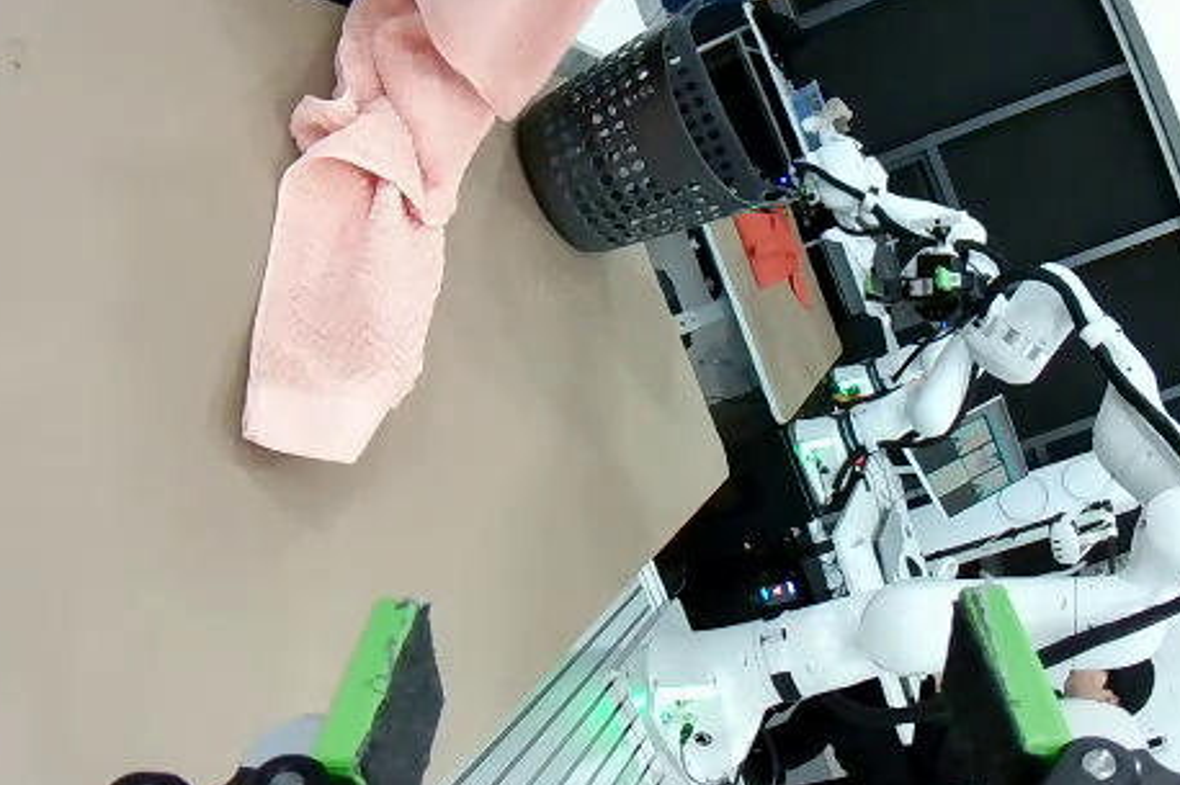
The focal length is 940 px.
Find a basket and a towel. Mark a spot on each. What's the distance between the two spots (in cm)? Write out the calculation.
Basket: pixel (635, 155), depth ≈ 96.1 cm
Towel: pixel (470, 19), depth ≈ 68.5 cm
Gap across the image ≈ 12.4 cm
Depth gap = 96.1 - 68.5 = 27.6 cm
Total distance = √(gap across the image² + depth gap²) = √(12.4² + 27.6²) = 30.3 cm
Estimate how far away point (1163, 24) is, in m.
4.079
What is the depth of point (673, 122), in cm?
92.7
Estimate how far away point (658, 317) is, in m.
1.241
